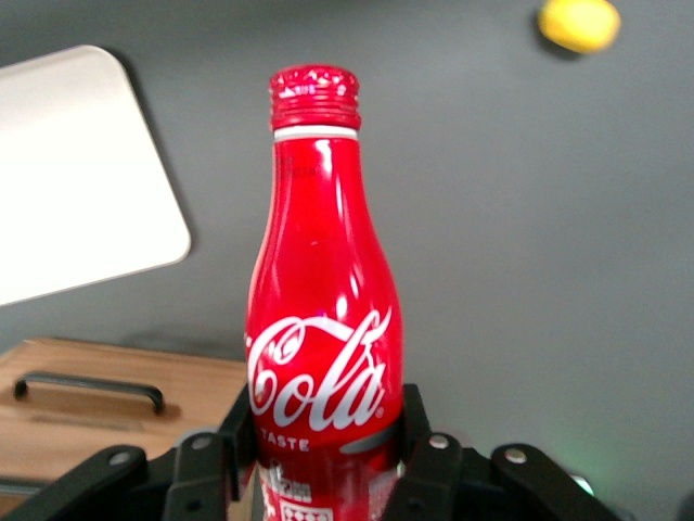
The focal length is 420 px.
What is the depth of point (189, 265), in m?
0.563
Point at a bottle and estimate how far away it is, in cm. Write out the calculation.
Pixel: (323, 320)
Opposite edges: (249, 293), (396, 293)
Size in pixels = 396 - 249 = 147 px
Physical size ≈ 4.1 cm
Depth = focal length · physical size / size in pixels = 420 · 4.1 / 147 = 11.7 cm
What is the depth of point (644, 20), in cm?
48.0
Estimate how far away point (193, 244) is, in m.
0.554
